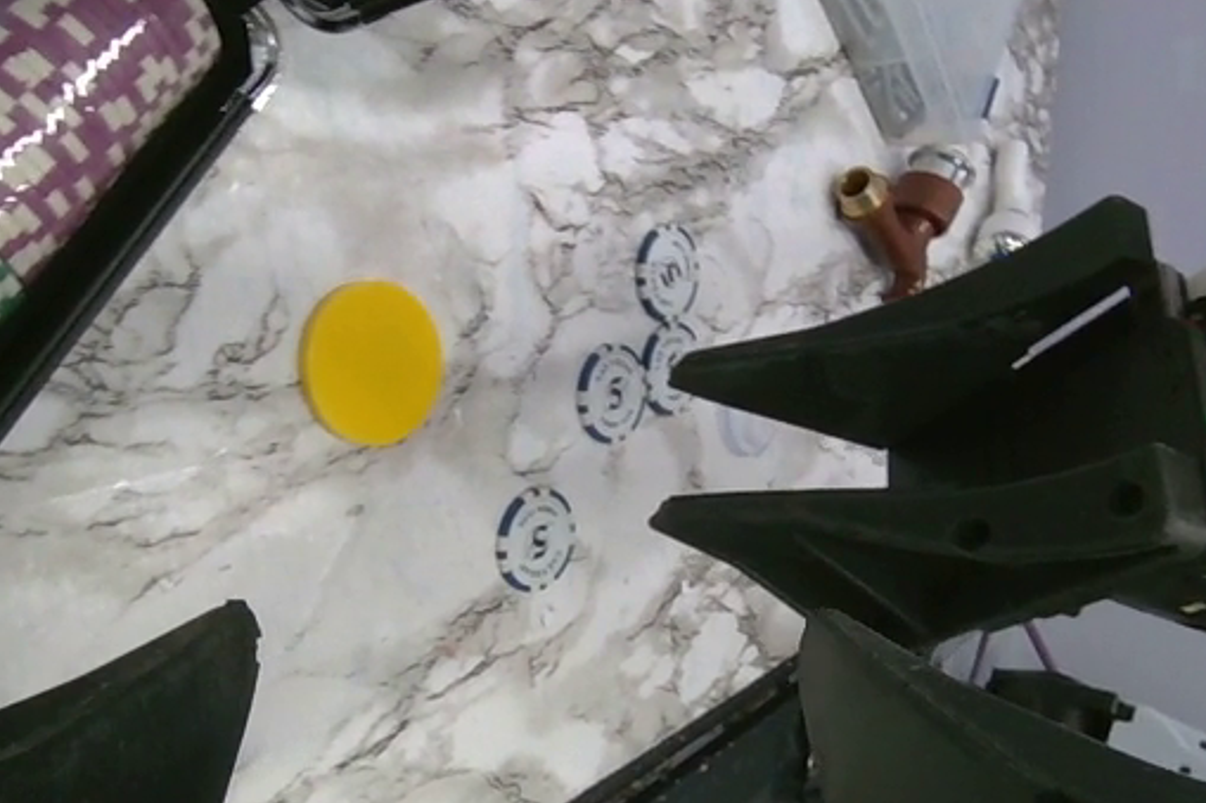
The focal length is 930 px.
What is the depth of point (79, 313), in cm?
19.1
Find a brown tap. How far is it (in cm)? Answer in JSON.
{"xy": [903, 219], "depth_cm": 51.1}
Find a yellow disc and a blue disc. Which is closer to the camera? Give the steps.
Yellow disc: pixel (373, 351), depth: about 28.1 cm
Blue disc: pixel (536, 534), depth: about 35.2 cm
Compare the depths: 28.1 < 35.2
Closer: yellow disc
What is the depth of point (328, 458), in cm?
28.1
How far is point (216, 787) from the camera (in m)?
0.135
